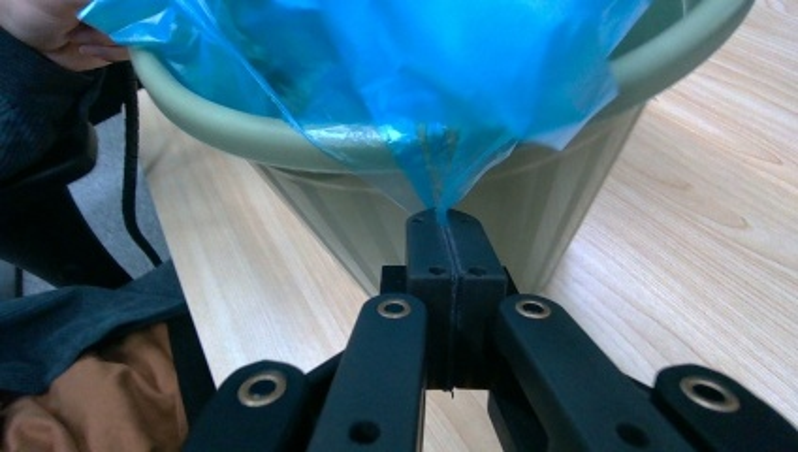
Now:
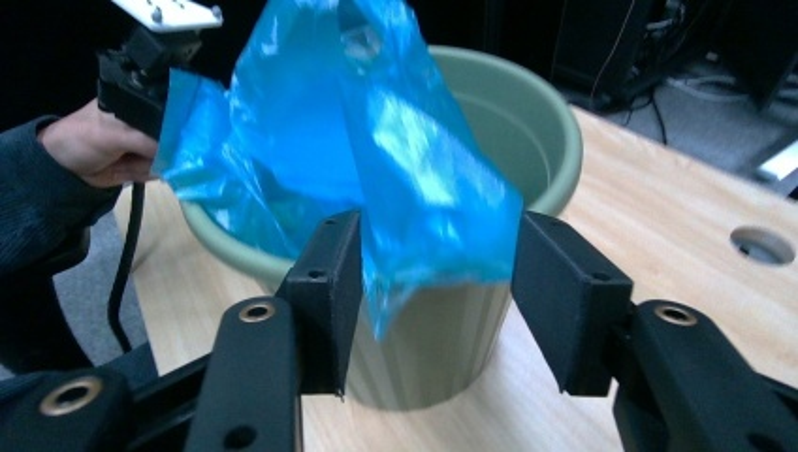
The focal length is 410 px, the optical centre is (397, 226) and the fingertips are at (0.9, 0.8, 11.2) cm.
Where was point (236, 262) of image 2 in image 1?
[215, 135]
